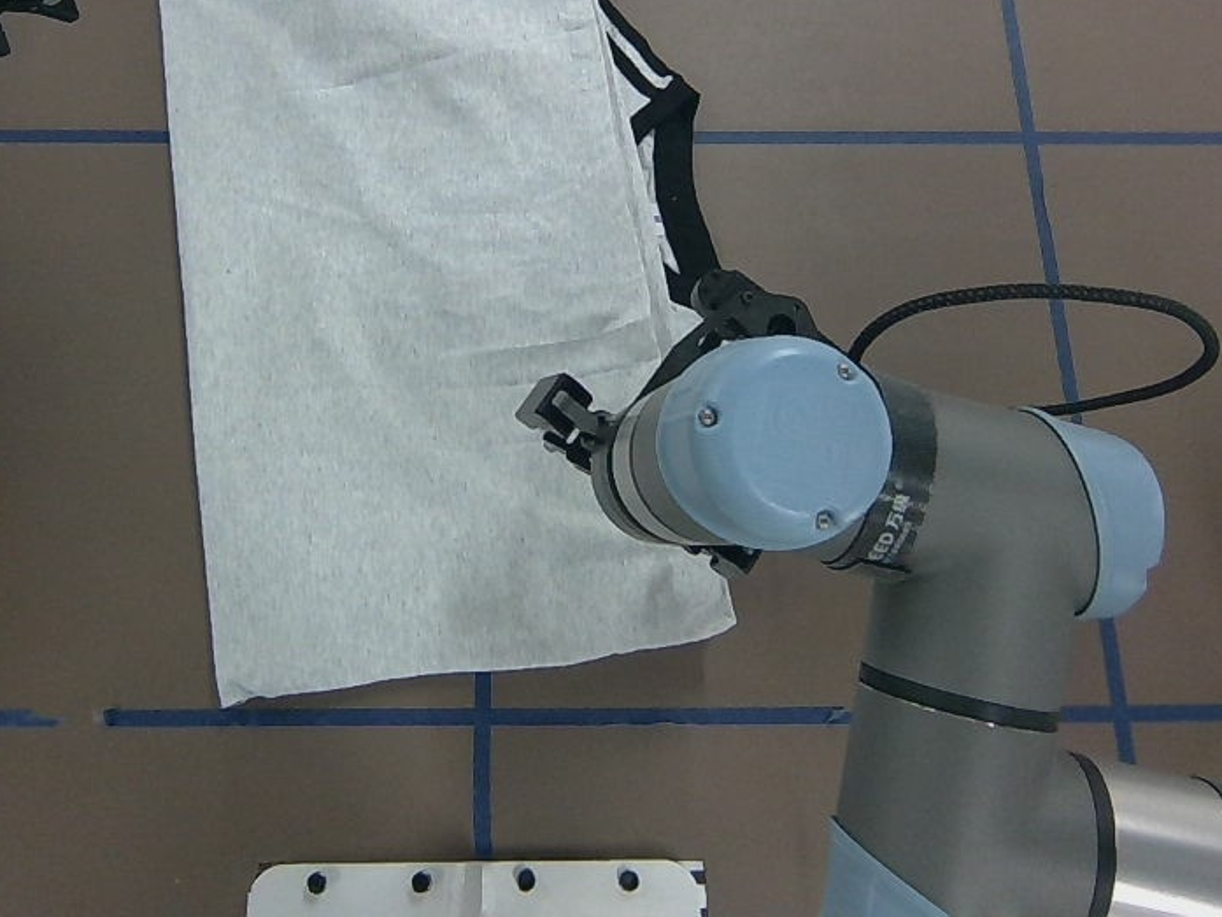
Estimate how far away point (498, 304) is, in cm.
84.5
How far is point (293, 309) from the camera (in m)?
0.848
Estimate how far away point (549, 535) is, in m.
0.786
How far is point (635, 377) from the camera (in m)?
0.831
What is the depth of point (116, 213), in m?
0.875
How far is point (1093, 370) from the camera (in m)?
0.842
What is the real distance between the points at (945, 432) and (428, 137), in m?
0.511
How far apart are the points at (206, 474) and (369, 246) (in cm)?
19.0
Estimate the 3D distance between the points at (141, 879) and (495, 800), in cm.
21.3
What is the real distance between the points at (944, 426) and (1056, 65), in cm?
56.8
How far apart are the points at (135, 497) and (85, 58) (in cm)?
34.0
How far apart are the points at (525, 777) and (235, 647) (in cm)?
19.4
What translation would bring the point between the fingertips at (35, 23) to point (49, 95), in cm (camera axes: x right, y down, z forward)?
-5.3, 1.9, 16.1
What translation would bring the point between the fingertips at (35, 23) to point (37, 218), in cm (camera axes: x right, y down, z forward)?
-4.9, 11.1, 12.7
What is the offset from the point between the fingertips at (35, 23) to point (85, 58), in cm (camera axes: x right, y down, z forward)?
-3.3, -1.2, 17.8
